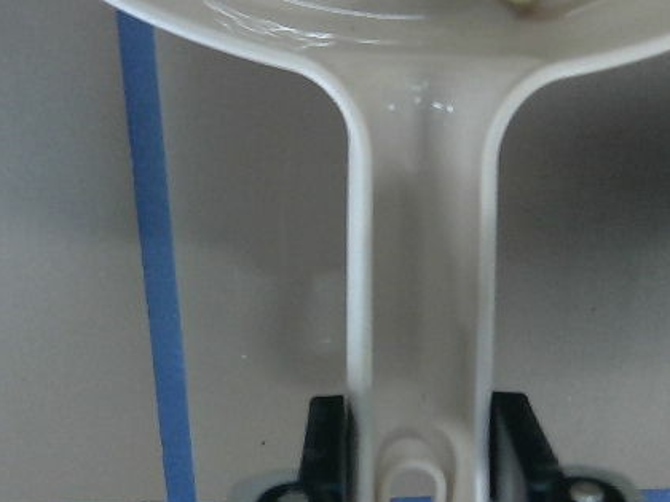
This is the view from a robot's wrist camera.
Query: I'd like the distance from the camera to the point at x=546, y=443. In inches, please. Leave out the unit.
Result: 5.0
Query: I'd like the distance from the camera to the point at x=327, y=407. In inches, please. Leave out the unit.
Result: 5.7
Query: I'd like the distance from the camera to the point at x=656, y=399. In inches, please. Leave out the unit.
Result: 9.8
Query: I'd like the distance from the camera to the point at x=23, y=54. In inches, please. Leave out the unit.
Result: 8.5
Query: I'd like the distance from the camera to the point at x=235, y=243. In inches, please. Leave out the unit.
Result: 9.1
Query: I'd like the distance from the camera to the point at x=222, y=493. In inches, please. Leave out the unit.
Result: 10.2
